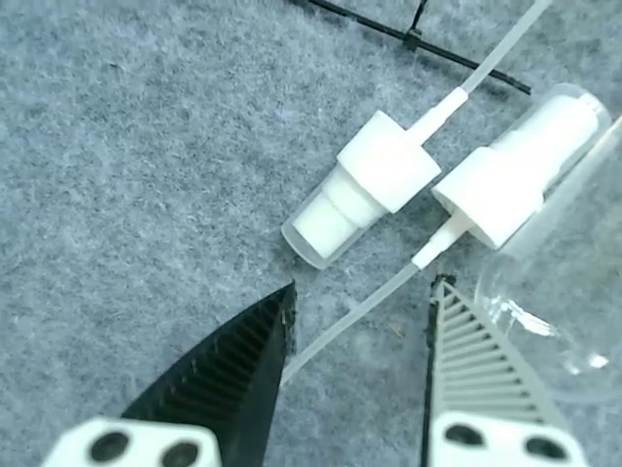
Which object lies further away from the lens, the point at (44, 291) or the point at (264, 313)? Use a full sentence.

Between the point at (44, 291) and the point at (264, 313), the greater distance from the camera belongs to the point at (44, 291).

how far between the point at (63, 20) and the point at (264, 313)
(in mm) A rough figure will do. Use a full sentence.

The point at (63, 20) and the point at (264, 313) are 103mm apart.

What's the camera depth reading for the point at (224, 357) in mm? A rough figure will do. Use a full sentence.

The distance from the camera to the point at (224, 357) is 101mm.

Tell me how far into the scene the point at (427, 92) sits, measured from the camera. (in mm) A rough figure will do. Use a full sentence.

Relative to the camera, the point at (427, 92) sits at a depth of 125mm.

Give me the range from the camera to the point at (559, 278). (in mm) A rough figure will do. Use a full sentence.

The point at (559, 278) has a depth from the camera of 131mm.

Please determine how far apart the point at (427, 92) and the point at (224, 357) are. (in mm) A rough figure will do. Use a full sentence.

A straight line from the point at (427, 92) to the point at (224, 357) would be 89mm long.

